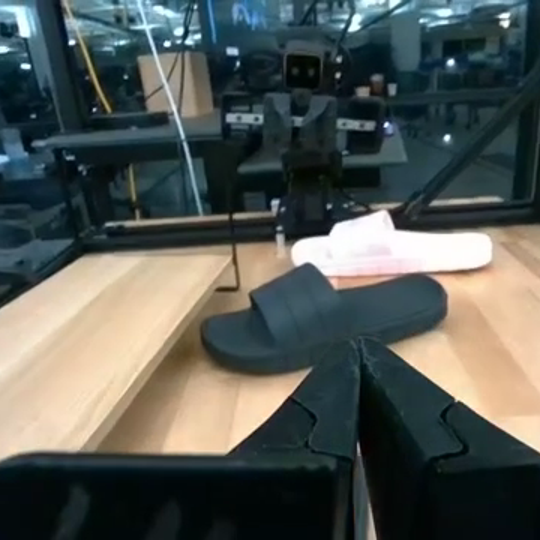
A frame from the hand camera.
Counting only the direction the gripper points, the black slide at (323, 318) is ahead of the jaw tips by 11.1 in.
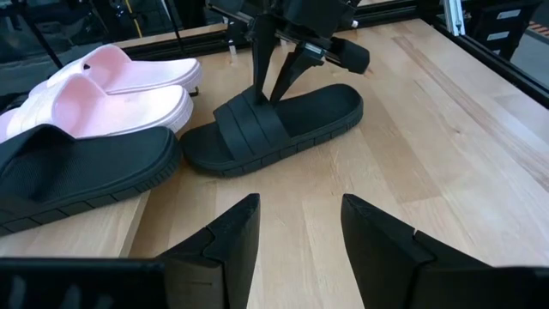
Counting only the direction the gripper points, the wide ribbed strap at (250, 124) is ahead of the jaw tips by 8.3 in.
